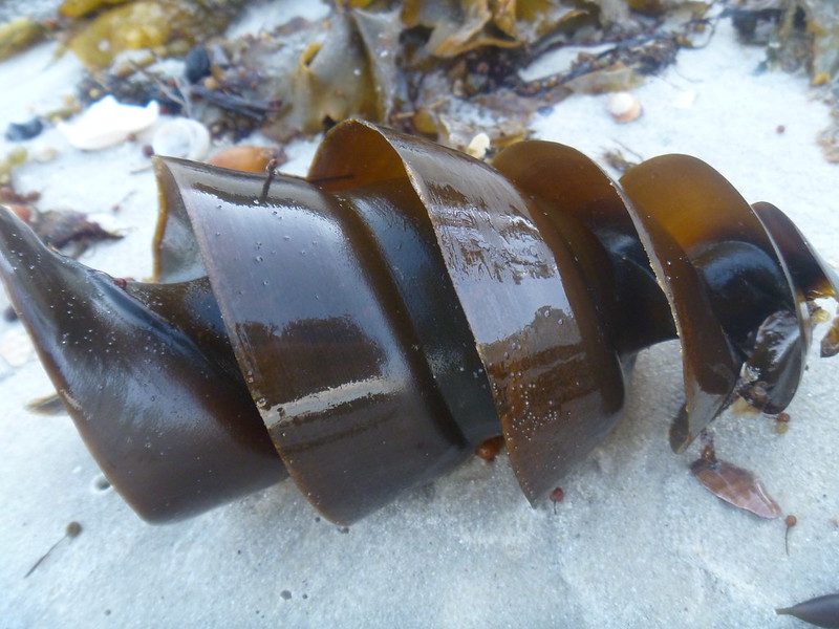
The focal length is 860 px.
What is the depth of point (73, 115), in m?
0.359
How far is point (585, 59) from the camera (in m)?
0.332
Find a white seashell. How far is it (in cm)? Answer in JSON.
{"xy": [108, 124], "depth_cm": 34.4}
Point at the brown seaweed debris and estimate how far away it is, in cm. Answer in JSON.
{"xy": [734, 484], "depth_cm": 22.2}
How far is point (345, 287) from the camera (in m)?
0.195
